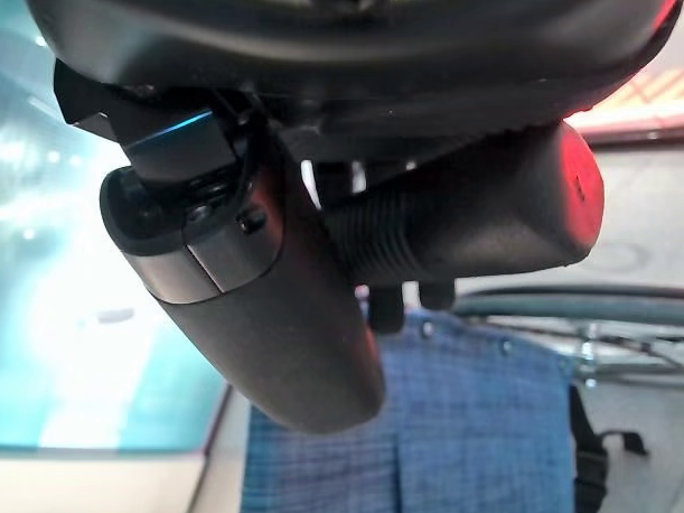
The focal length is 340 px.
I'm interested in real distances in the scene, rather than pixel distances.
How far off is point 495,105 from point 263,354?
60 millimetres

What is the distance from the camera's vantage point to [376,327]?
0.476 feet

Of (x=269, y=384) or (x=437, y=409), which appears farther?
(x=437, y=409)

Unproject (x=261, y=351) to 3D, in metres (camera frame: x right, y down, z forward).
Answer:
(-0.016, 0.019, 0.068)

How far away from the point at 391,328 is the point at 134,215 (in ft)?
0.370

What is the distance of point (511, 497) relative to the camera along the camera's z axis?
0.246m

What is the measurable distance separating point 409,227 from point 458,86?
0.030m

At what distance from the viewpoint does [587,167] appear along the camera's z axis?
0.066 meters

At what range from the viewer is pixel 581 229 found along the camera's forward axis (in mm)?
61

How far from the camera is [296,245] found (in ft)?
0.201

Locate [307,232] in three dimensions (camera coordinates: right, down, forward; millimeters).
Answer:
(-7, -5, 65)

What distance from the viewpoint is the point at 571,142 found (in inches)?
2.47

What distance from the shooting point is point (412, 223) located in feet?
0.235

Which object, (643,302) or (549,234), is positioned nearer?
(549,234)

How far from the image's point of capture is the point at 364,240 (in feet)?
0.258

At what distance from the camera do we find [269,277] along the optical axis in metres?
0.059

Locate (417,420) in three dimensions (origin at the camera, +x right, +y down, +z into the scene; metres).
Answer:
(0.046, 0.100, 0.204)

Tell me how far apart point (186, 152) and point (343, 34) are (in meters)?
0.029

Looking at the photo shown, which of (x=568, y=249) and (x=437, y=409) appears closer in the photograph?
(x=568, y=249)

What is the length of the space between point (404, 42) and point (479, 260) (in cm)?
4.1

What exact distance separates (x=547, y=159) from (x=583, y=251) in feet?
0.060
